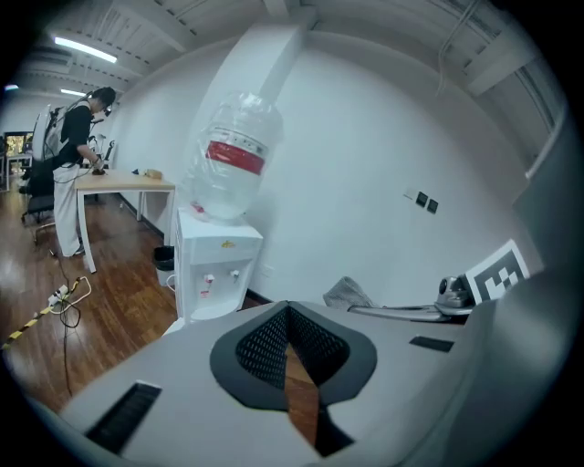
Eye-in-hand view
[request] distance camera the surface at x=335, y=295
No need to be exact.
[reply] From the viewpoint of this photo, the surface at x=335, y=295 is 17 cm away.
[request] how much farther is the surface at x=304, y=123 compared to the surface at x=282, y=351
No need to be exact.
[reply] Taking the surface at x=282, y=351 as the reference, the surface at x=304, y=123 is farther away by 75 cm.
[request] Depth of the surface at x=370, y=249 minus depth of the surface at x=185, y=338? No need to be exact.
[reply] The depth of the surface at x=370, y=249 exceeds that of the surface at x=185, y=338 by 86 cm.
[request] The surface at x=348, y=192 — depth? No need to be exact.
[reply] From the lens, the surface at x=348, y=192 is about 88 cm away.
